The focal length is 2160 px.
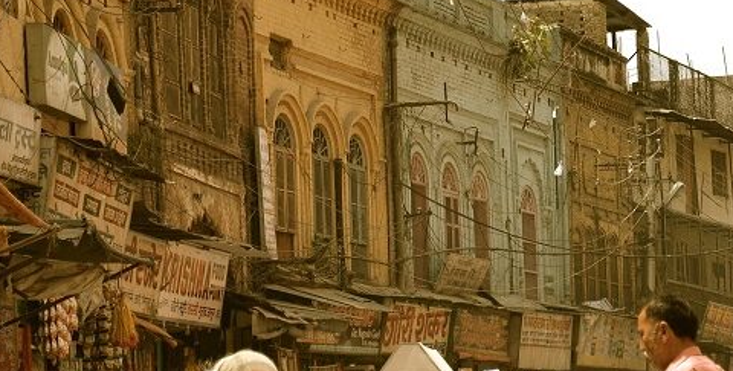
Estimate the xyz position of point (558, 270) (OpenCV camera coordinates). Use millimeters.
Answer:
(3711, 1656, 41781)

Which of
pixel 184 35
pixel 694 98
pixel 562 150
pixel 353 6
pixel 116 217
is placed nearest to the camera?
pixel 116 217

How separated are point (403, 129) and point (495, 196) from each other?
5121mm

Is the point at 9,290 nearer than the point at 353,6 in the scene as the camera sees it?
Yes

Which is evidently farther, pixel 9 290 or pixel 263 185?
pixel 263 185

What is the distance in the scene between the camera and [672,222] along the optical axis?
4835 cm

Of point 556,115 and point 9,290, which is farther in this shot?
point 556,115

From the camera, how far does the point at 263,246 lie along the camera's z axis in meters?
27.6

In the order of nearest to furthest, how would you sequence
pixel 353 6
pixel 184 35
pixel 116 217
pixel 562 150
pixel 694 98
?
pixel 116 217 < pixel 184 35 < pixel 353 6 < pixel 562 150 < pixel 694 98

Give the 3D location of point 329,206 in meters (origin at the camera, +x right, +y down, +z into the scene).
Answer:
(-0.54, 0.31, 31.23)

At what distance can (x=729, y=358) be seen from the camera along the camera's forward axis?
5465cm

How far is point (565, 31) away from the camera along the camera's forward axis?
141 feet

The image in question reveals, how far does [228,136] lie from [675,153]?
2393 centimetres

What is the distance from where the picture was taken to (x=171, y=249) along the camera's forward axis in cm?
2326

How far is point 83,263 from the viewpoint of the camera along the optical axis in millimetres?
16050

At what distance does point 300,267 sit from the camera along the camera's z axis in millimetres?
29035

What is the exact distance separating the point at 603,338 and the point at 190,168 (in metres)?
19.3

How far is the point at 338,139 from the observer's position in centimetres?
3164

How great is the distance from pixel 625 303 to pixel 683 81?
6669 mm

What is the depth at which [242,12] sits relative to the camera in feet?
91.5

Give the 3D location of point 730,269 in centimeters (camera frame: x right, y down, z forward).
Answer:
(914, 211, 5403)

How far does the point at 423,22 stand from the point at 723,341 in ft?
64.1

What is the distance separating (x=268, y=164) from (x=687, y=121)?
72.0 ft
